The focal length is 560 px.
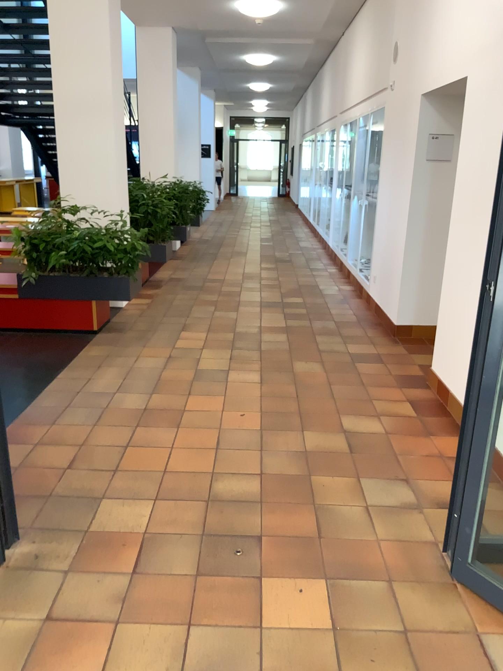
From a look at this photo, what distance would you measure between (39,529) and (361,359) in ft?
9.66

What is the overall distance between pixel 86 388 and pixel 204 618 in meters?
2.29

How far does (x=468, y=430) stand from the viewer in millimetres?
2133

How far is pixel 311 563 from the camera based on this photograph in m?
2.28

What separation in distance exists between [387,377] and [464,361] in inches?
32.1

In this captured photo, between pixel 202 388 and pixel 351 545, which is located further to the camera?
pixel 202 388

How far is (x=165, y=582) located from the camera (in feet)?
7.08

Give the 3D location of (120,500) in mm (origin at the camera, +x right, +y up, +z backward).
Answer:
(-617, -818, -2660)

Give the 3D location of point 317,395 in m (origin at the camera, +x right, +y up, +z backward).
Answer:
(0.47, -0.47, -3.92)

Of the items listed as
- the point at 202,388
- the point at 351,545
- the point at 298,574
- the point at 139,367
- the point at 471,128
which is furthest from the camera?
the point at 139,367

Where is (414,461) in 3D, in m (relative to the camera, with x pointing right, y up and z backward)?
(0.90, -0.73, -3.08)

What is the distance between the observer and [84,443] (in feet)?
10.4

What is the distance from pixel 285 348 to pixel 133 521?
2.59 metres

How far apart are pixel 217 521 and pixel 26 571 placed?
81 cm

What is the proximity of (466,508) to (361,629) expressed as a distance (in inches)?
22.8

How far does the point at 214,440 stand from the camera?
10.7 feet

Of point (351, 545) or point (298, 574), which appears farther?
point (351, 545)

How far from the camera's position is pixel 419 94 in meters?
4.47

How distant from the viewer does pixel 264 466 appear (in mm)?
2996

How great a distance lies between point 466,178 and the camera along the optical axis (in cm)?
356

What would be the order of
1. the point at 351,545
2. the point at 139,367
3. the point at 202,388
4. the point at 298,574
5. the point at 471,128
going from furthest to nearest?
1. the point at 139,367
2. the point at 202,388
3. the point at 471,128
4. the point at 351,545
5. the point at 298,574

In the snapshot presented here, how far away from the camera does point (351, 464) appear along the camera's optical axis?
9.94 ft
